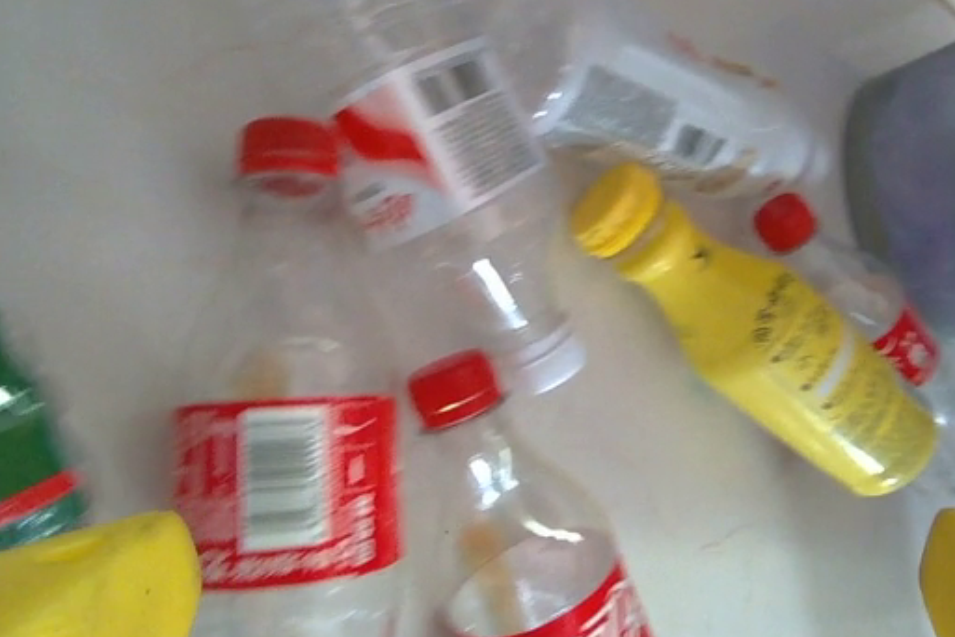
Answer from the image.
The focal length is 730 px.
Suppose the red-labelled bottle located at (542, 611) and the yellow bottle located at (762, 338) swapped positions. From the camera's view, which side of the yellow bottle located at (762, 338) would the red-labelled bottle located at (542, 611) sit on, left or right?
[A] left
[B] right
B

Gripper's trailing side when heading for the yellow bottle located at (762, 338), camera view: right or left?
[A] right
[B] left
B

